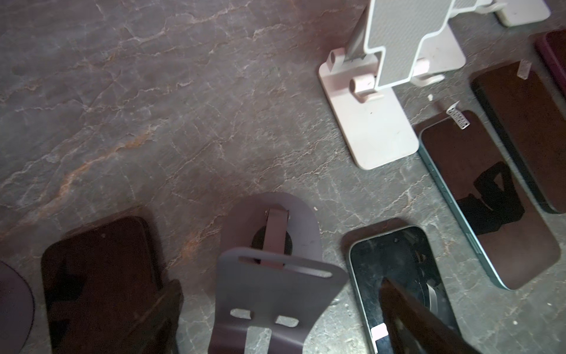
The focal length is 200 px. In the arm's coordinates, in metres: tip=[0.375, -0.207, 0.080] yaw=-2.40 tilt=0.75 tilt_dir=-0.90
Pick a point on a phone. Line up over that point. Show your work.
Phone: at (511, 240)
Where the gripper would land: (273, 268)
Error right in the image ~ 0.209 m
Error up in the image ~ 0.018 m
Image right, in the arm's axes = (cos(yaw), sin(yaw)) = (cos(-2.40), sin(-2.40)) = (-0.737, -0.675)
Image up, in the arm's axes = (-sin(yaw), cos(yaw)) = (0.675, -0.737)
Move = error right * image right + error up * image up = 0.209 * (-0.737, -0.675) + 0.018 * (0.675, -0.737) = (-0.142, -0.154) m
Target = tip + move = (0.375, -0.207) + (-0.142, -0.154) = (0.233, -0.361) m
Distance to move = sqrt((-0.142)**2 + (-0.154)**2) = 0.209 m
Lined up before moving (within 0.02 m)? 0.209 >= 0.02, so no
